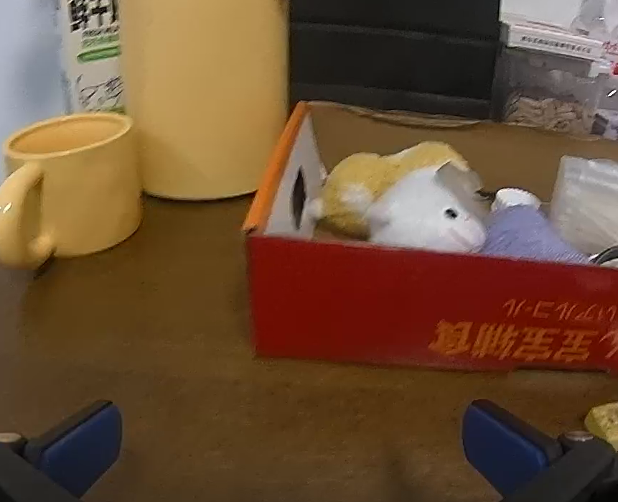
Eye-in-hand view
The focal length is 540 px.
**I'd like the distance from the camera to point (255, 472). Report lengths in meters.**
0.204 meters

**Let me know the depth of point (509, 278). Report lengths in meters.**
0.223 meters

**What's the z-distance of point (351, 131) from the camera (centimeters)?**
43.0 centimeters

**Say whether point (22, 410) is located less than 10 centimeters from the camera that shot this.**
no

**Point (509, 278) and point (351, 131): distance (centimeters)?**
24.0 centimeters

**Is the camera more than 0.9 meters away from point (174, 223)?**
no

